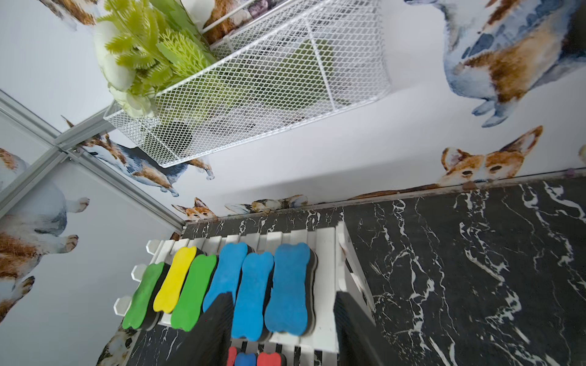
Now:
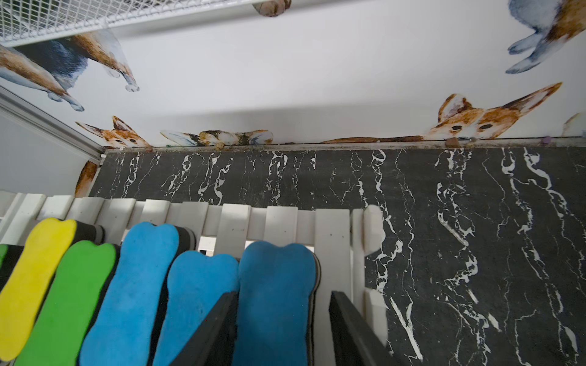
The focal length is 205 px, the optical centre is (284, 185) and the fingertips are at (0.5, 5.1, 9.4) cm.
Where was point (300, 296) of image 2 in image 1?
[302, 265]
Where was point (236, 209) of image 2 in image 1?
[274, 235]
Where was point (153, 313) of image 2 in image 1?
[237, 282]
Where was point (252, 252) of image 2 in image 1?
[280, 248]
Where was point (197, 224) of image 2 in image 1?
[254, 245]
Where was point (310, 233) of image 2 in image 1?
[314, 242]
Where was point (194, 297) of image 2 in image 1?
[253, 273]
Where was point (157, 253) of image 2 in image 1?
[237, 256]
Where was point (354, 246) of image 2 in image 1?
[336, 246]
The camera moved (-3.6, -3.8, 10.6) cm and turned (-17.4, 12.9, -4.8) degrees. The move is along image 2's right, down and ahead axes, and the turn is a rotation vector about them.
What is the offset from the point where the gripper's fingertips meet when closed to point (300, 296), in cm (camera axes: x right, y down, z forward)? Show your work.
Same point in image 1: (302, 265)
Lens distortion: small
Without the rotation = (302, 265) rotated by (17.4, -12.9, 4.8) degrees = (252, 198)
Shift in y = 198 - 296 = -98 px
Pixels from centre = 198 - 185 = 13 px
Depth = (focal length * move down - pixels from centre * move ahead) / shift = (205 * (-3.8) - 13 * 10.6) / (-98) = (-779 - 137.8) / (-98) = -916.8 / (-98) = 9.4 cm
Right of the camera: about 0.7 cm
Down from the camera: about 4.7 cm
Offset = (right, down, depth) - fingertips = (0.7, 4.7, 9.4) - (0.5, 5.1, 9.4) = (0.2, -0.4, 0.0) cm
Would the fingertips close on that exact spot? yes
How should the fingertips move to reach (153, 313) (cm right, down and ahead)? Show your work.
Same point in image 1: (237, 282)
Lens distortion: small
Without the rotation = (237, 282) rotated by (17.4, -12.9, 4.8) degrees = (186, 212)
Shift in y = 212 - 313 = -101 px
Pixels from centre = 212 - 185 = 27 px
Depth = (focal length * move down - pixels from centre * move ahead) / shift = (205 * (-3.8) - 27 * 10.6) / (-101) = (-779 - 286.2) / (-101) = -1065.2 / (-101) = 10.5 cm
Right of the camera: about -6.7 cm
Down from the camera: about 6.1 cm
Offset = (right, down, depth) - fingertips = (-6.7, 6.1, 10.5) - (0.5, 5.1, 9.4) = (-7.2, 1.0, 1.1) cm
Would the fingertips close on that exact spot? no
